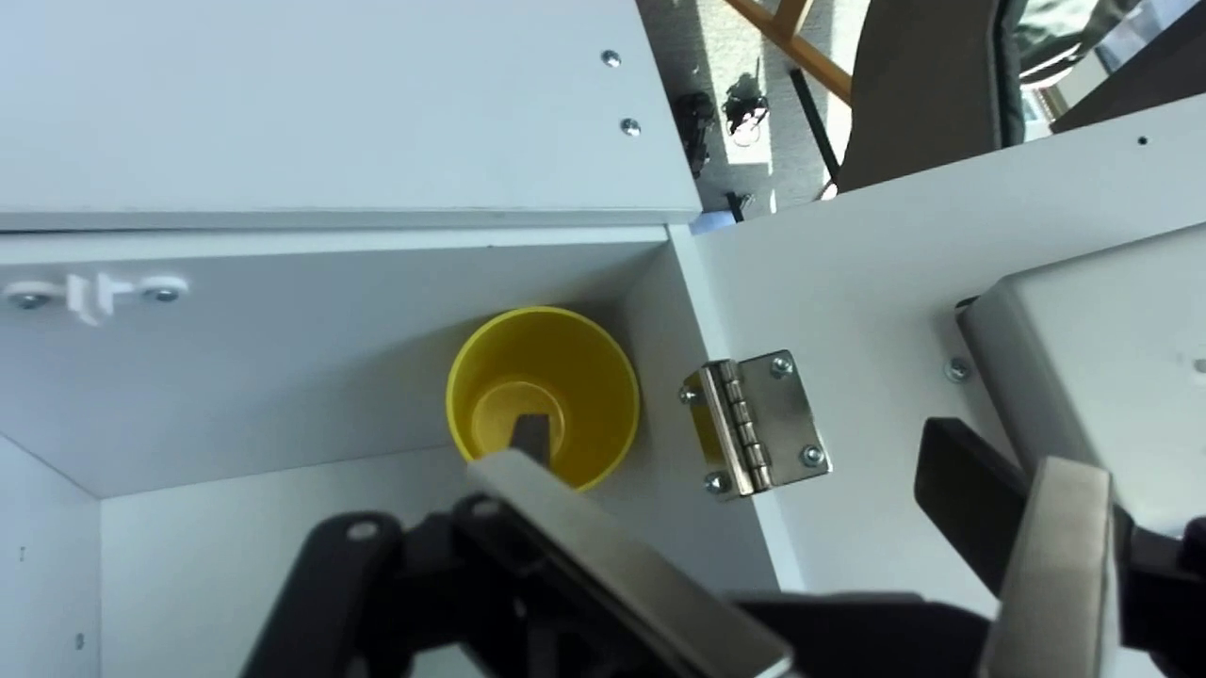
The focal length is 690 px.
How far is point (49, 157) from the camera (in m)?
0.172
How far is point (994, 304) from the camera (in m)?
0.219
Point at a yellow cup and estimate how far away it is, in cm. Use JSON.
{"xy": [542, 363], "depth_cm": 30.5}
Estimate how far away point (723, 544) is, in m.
0.238
